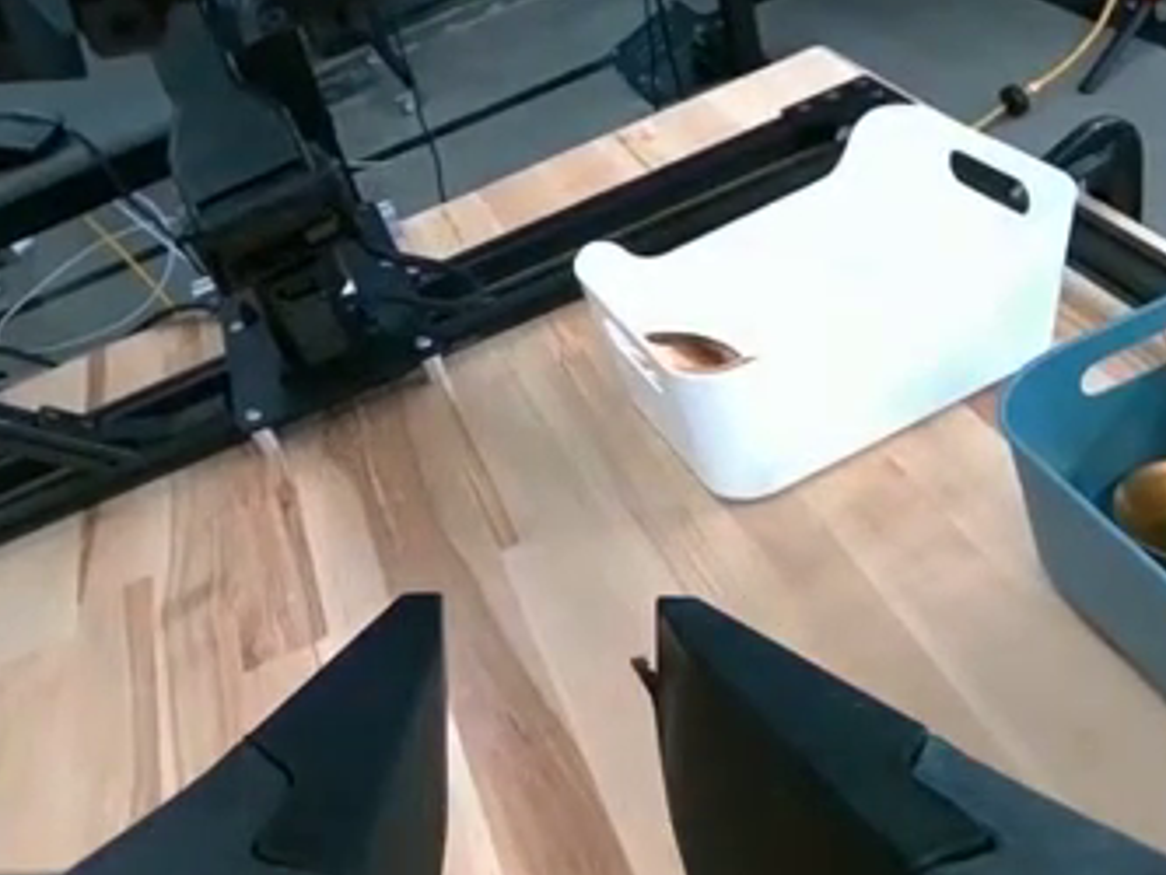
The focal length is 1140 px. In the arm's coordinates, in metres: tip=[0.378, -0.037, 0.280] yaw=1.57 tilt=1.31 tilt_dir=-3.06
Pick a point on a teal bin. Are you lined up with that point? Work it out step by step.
Teal bin: pixel (1164, 607)
Going straight down, the gripper lands: below the picture
Gap right in the picture ≈ 0.140 m
Gap up in the picture ≈ 0.164 m
Picture right, in the arm's axes = (cos(yaw), sin(yaw)) = (cos(1.57), sin(1.57)) = (0.001, 1.000)
Picture up, in the arm's axes = (-sin(yaw), cos(yaw)) = (-1.000, 0.001)
Move = gap right × picture right + gap up × picture up = 0.140 × (0.001, 1.000) + 0.164 × (-1.000, 0.001) = (-0.164, 0.140) m
Goal = tip + move = (0.378, -0.037) + (-0.164, 0.140) = (0.214, 0.103) m
Length of the move = √((-0.164)² + 0.140²) = 0.216 m
Lined up (within 0.02 m)? 0.216 ≥ 0.02, so no
